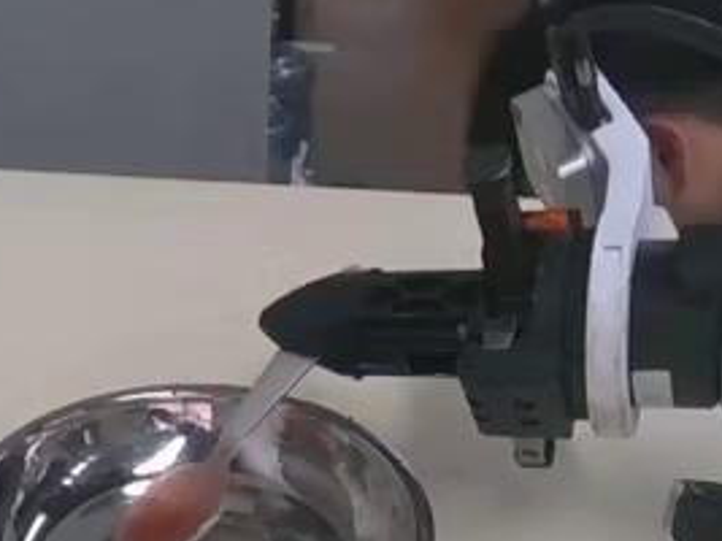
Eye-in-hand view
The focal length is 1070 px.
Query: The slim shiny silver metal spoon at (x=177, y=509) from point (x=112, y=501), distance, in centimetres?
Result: 2.2
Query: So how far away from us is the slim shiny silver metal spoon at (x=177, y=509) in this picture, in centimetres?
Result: 32.2
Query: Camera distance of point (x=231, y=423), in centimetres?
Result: 34.3
